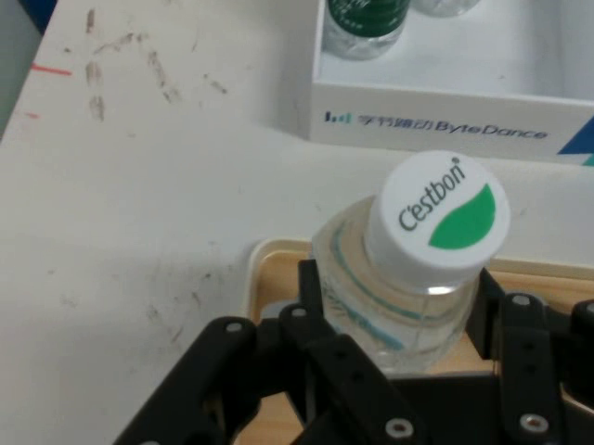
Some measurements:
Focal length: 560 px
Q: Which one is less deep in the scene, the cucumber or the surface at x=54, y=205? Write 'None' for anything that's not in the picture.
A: None
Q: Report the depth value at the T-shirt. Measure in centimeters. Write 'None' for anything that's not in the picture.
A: None
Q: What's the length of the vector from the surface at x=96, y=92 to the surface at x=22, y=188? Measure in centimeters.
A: The real-world distance between the surface at x=96, y=92 and the surface at x=22, y=188 is approximately 9 centimetres.
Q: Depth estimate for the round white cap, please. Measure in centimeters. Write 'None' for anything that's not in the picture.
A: The camera is separated from the round white cap by 14 centimetres.
